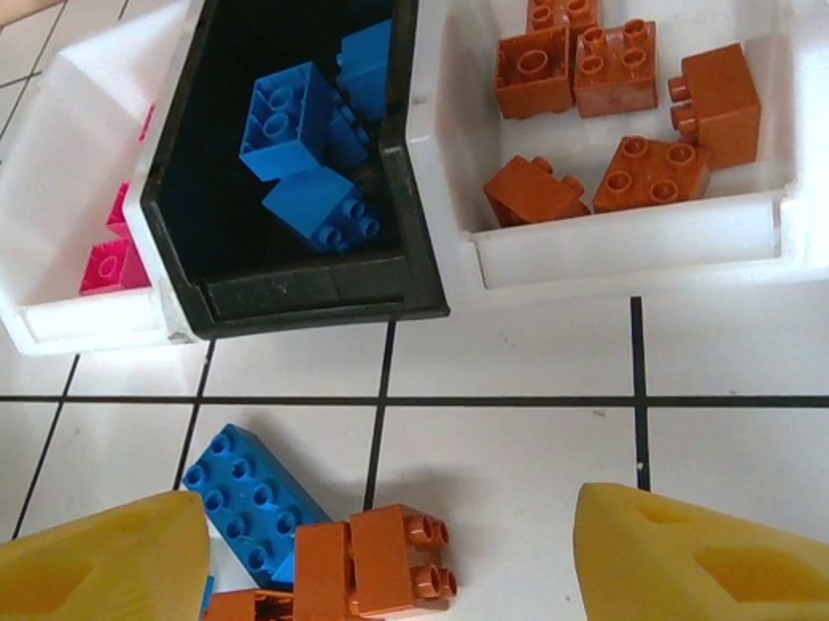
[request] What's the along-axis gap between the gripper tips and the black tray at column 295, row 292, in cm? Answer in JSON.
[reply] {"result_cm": 16.1}
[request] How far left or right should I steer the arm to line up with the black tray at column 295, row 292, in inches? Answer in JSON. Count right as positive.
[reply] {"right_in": -1.4}
